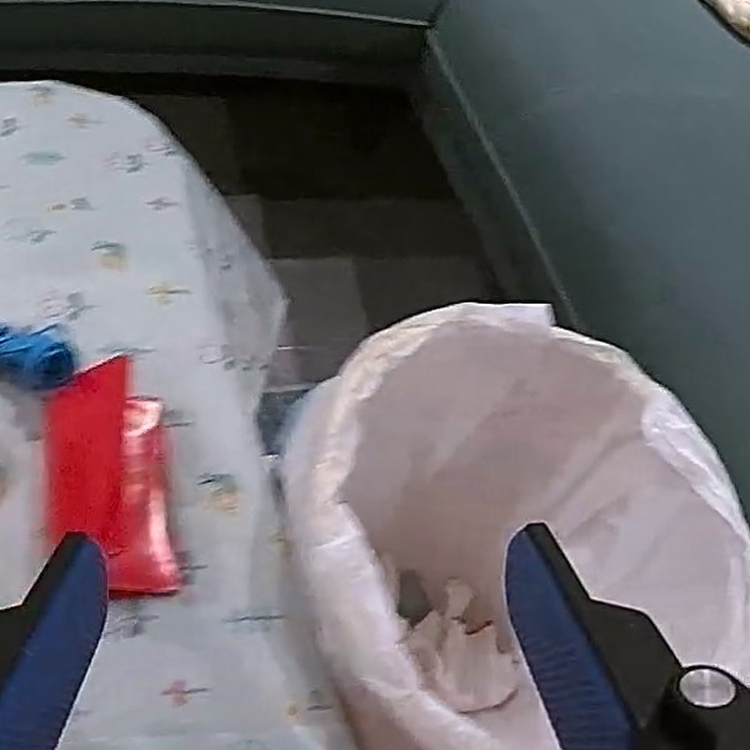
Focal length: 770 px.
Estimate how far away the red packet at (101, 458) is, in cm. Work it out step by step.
Actual size ≈ 9.3 cm
Endpoints: (91, 367), (118, 596)
Size in the image = sqrt((118 - 91)^2 + (596 - 367)^2) = 231 px
Depth = focal length * actual size / size in the image = 770 * 9.3 / 231 = 31.0 cm
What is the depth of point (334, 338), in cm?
97.5
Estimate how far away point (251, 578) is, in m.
0.30
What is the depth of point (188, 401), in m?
0.34
